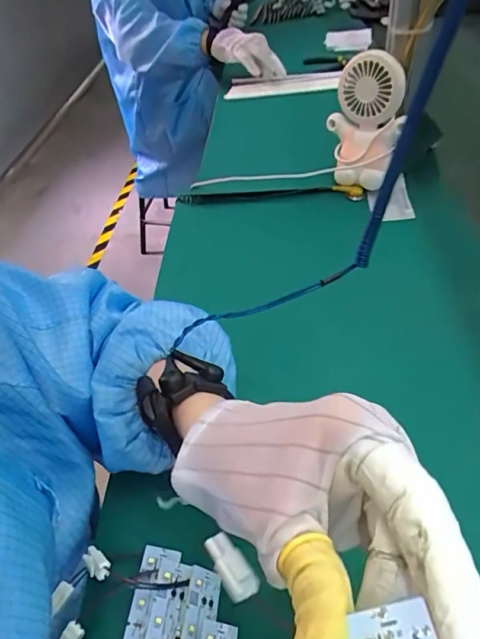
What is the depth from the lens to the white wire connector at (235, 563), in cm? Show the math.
Edges: (212, 536), (249, 597)
Real size across the view: about 2.8 cm
Size in pixels = sqrt((249 - 212)^2 + (597 - 536)^2) = 71 px
Focal length: about 450 px
Depth = focal length * real size / size in pixels = 450 * 2.8 / 71 = 17.7 cm
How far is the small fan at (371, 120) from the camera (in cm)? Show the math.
Edges: (386, 52), (345, 185)
Real size across the view: about 17.0 cm
Size in pixels = sqrt((386 - 345)^2 + (185 - 52)^2) = 139 px
Depth = focal length * real size / size in pixels = 450 * 17.0 / 139 = 55.0 cm
